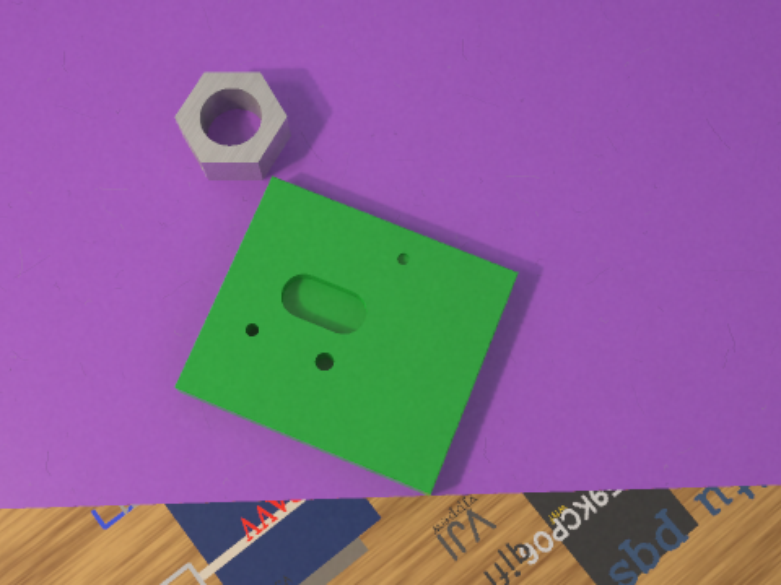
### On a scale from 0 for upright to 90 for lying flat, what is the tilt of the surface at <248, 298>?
90°.

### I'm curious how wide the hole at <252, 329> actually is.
5 mm.

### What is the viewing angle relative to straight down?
14°.

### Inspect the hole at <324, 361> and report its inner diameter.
7 mm.

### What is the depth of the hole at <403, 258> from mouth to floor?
3 mm.

